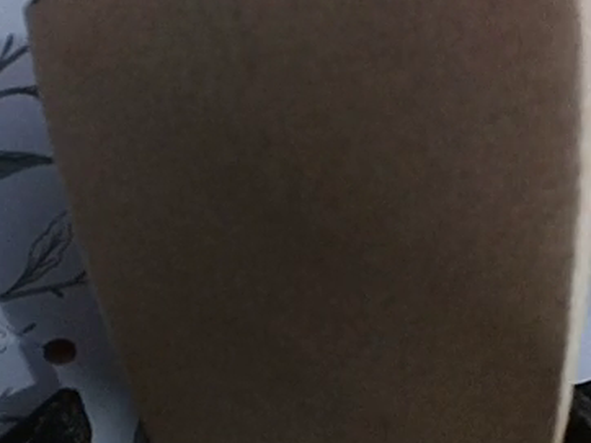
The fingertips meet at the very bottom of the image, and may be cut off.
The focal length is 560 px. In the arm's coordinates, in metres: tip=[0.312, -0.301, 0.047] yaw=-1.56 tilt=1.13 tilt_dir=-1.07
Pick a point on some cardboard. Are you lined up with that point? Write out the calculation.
Cardboard: pixel (322, 129)
Where the gripper would land if lowered vertically: (132, 373)
Offset right in the picture ≈ -0.031 m (as if seen from straight overhead; perspective puts the point's pixel right of the landing spot)
Offset up in the picture ≈ 0.054 m
Picture right, in the arm's axes = (cos(yaw), sin(yaw)) = (cos(-1.56), sin(-1.56)) = (0.011, -1.000)
Picture up, in the arm's axes = (-sin(yaw), cos(yaw)) = (1.000, 0.011)
Move = offset right × picture right + offset up × picture up = -0.031 × (0.011, -1.000) + 0.054 × (1.000, 0.011) = (0.054, 0.032) m
Target = tip + move = (0.312, -0.301) + (0.054, 0.032) = (0.366, -0.269) m
Distance to move = √(0.054² + 0.032²) = 0.063 m
Lined up (within 0.02 m)? 0.063 ≥ 0.02, so no
